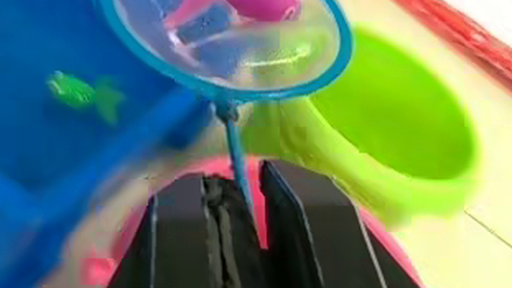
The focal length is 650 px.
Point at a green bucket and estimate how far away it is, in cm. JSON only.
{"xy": [389, 132], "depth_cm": 36.1}
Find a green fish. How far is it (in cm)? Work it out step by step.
Position in the image: (71, 91)
Edges: (50, 77), (117, 105)
Size in the image = sqrt((117 - 50)**2 + (105 - 77)**2) = 73 px
Real size ~ 3.4 cm
Depth = focal length * real size / size in the image = 650 * 3.4 / 73 = 30.3 cm
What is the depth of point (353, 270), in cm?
6.5
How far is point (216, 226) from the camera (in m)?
0.074
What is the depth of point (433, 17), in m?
0.540
